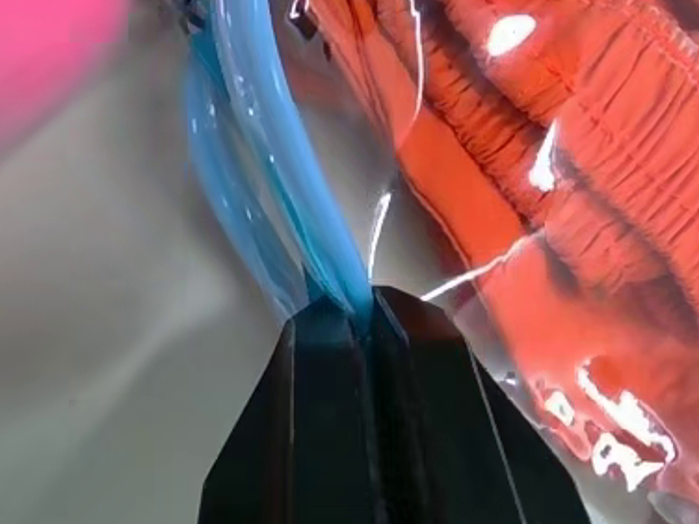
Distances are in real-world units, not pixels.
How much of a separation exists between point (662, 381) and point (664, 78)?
5.2 centimetres

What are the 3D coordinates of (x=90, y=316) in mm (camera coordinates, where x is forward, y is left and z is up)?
(112, 41, -9)

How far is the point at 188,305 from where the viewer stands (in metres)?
0.119

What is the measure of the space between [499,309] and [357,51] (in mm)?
47

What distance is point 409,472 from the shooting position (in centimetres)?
6.6

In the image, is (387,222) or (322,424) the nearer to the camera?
(322,424)

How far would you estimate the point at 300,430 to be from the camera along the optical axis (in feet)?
0.218

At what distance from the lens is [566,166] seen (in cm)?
11.8

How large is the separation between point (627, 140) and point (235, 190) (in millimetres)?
62

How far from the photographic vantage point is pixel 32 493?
0.103 m

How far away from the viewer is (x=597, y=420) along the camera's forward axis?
12.9 cm

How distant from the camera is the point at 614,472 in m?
0.133

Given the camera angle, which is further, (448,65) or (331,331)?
(448,65)

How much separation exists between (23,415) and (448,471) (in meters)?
0.070

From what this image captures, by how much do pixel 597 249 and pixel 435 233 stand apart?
0.027 m

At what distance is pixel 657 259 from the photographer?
0.409 ft

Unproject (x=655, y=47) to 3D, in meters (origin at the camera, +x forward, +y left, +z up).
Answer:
(0.119, -0.049, 0.034)

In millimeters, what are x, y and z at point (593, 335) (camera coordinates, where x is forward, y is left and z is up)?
(127, -41, -12)

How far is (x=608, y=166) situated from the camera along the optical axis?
11.9cm

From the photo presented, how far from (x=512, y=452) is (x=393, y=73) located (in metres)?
0.068

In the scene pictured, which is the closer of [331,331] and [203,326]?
[331,331]
